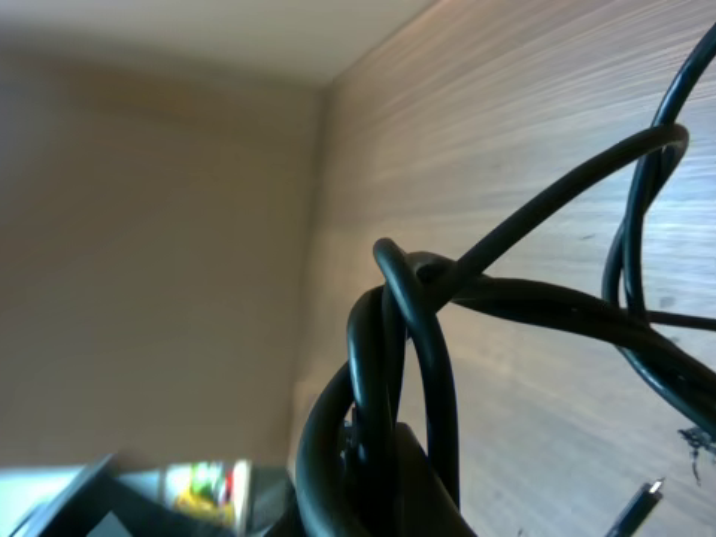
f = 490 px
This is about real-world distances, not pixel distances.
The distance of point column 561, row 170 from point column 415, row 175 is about 233 mm.
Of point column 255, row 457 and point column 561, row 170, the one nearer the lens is point column 561, row 170.
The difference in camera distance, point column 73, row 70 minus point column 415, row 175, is 259 mm.
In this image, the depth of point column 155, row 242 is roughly 903 mm.
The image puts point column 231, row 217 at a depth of 938 mm.
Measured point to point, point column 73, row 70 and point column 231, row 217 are 352 mm apart.
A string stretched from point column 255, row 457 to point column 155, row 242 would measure 484 mm.
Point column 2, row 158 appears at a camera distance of 813 mm.
